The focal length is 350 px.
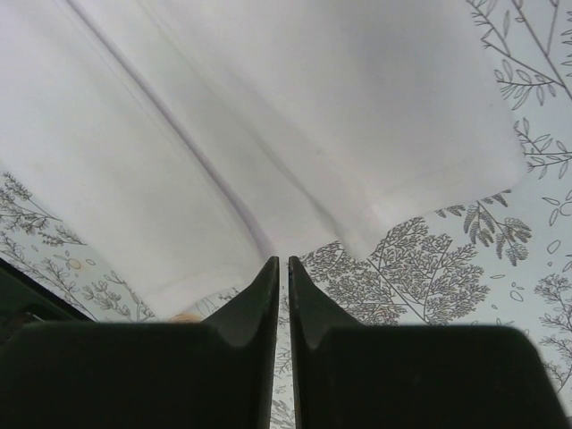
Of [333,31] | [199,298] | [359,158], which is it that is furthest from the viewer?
[199,298]

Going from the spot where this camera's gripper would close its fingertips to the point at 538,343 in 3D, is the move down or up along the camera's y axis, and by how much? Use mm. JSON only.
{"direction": "down", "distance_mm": 63}

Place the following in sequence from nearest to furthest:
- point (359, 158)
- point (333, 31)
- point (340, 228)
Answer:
1. point (333, 31)
2. point (359, 158)
3. point (340, 228)

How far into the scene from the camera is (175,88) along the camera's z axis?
16.4cm

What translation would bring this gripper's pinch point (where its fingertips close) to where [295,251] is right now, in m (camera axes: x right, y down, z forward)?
(0.007, 0.001, 0.061)

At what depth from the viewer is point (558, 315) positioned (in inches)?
8.33

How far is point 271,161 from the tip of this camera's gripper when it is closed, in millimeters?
57

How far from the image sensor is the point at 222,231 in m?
0.209

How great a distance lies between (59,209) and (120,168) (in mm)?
59

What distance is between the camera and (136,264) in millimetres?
236

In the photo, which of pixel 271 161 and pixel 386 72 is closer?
pixel 386 72

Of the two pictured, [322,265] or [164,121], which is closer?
[164,121]

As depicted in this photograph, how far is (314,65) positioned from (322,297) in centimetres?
10.2

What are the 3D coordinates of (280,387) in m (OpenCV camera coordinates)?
(-0.005, 0.142, 0.294)

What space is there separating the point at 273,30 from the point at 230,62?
0.023 metres

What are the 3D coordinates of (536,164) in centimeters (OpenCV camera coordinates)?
(11.6, -2.5, 16.1)

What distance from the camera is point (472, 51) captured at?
0.139 metres

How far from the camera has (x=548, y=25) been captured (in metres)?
0.131

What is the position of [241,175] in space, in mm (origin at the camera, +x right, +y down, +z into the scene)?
(-23, -23, 185)

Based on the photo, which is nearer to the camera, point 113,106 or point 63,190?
point 113,106

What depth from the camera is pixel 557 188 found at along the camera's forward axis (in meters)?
0.166

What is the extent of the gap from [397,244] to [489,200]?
0.168 ft

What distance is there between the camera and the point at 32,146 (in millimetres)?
192

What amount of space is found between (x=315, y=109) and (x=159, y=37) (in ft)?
0.245

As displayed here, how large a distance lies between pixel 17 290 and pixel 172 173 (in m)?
0.188

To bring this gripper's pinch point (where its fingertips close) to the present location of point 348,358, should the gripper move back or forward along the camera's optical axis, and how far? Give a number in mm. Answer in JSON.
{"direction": "back", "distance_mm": 118}

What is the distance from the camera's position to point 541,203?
0.172 m
